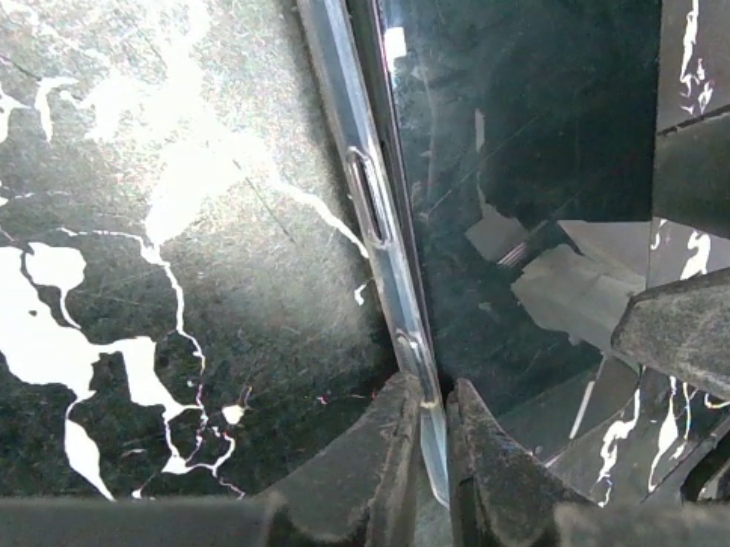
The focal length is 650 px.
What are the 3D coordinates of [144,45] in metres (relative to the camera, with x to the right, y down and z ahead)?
(-0.032, -0.034, 0.103)

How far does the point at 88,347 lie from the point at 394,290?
0.195 ft

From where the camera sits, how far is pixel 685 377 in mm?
115

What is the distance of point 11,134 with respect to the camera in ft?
0.319

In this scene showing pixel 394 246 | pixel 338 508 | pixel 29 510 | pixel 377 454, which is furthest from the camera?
pixel 394 246

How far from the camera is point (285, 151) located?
12.1 cm

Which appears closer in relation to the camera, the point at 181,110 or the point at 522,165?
the point at 181,110

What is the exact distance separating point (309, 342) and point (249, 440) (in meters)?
0.023

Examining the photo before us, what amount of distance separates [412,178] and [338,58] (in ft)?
0.091

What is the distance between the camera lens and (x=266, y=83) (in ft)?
0.379

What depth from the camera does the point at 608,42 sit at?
0.507ft

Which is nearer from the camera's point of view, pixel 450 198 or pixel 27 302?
pixel 27 302

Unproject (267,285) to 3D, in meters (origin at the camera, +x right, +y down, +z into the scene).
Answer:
(-0.018, 0.002, 0.126)

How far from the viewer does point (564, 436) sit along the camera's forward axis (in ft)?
0.649

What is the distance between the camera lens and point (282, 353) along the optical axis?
0.133m

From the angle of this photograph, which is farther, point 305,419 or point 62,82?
point 305,419

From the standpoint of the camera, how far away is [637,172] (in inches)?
7.00

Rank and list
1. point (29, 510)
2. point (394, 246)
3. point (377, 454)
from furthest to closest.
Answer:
point (394, 246) > point (377, 454) > point (29, 510)

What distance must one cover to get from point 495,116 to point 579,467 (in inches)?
5.26

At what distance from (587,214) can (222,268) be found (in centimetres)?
9.6

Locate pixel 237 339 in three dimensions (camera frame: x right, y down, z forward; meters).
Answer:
(-0.024, 0.013, 0.126)

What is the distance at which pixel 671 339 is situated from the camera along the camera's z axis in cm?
11.2

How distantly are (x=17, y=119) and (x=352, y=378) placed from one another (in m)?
0.080
